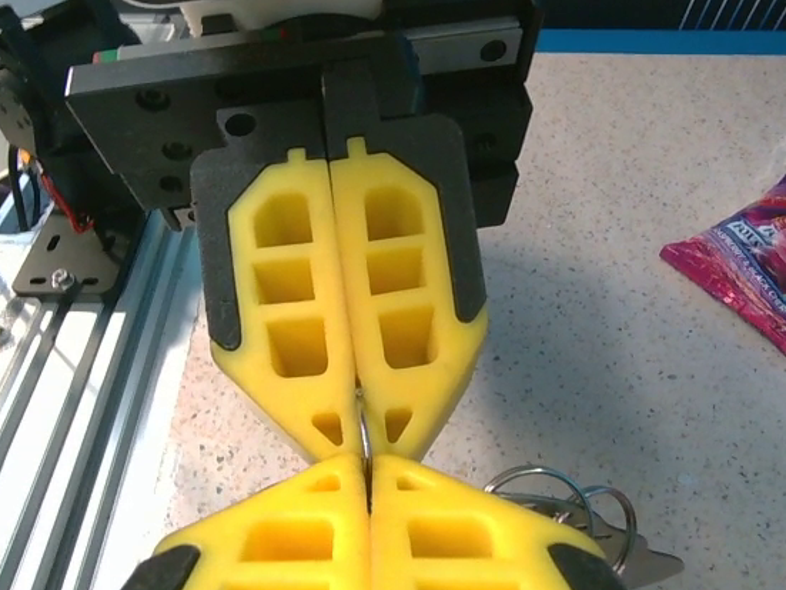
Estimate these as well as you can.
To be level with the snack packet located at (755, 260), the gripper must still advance 26 centimeters.
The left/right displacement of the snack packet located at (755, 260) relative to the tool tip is 25 centimeters to the right.
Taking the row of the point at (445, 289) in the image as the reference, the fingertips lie below it.
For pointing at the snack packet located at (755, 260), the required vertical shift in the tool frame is down.
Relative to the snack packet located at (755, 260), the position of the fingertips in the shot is lower.
